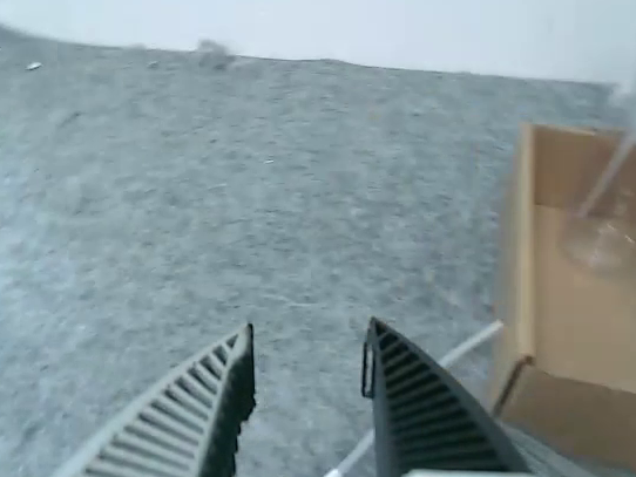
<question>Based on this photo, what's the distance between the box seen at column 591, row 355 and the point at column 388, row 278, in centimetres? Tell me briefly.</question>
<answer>8.8 cm</answer>
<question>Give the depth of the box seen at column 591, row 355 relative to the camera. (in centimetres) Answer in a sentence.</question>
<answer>It's roughly 21.6 cm from the lens.</answer>
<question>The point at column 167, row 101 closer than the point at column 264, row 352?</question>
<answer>no</answer>
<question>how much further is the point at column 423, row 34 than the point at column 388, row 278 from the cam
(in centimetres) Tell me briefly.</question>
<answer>Roughly 13.7 cm.</answer>
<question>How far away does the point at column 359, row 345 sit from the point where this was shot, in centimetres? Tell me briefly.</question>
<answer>Somewhere near 22.2 cm.</answer>
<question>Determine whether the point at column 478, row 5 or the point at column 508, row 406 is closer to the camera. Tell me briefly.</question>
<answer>The point at column 508, row 406, it seems.</answer>
